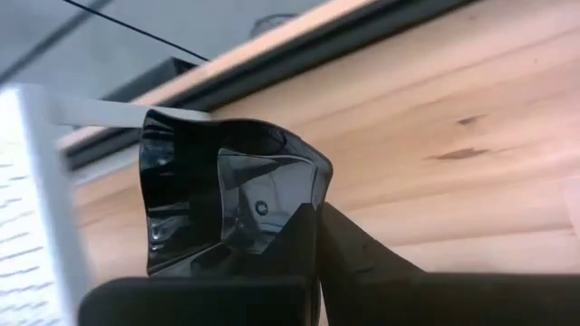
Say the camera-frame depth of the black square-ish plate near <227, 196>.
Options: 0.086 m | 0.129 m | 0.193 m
0.129 m

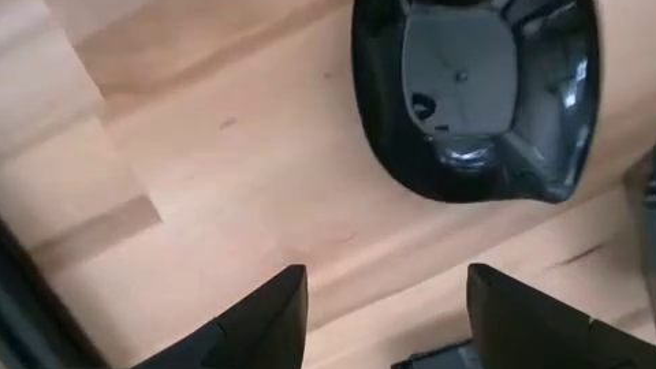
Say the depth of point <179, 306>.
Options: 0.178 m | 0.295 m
0.178 m

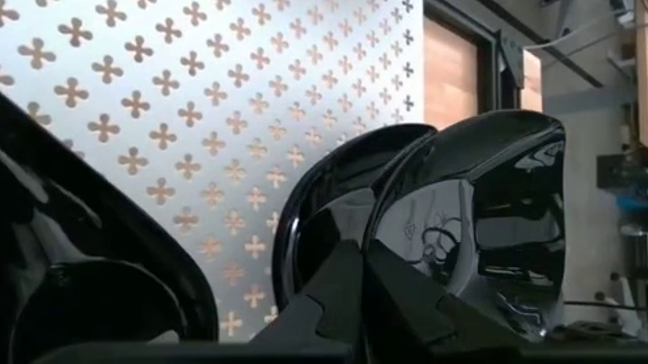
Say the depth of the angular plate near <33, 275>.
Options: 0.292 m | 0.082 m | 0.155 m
0.082 m

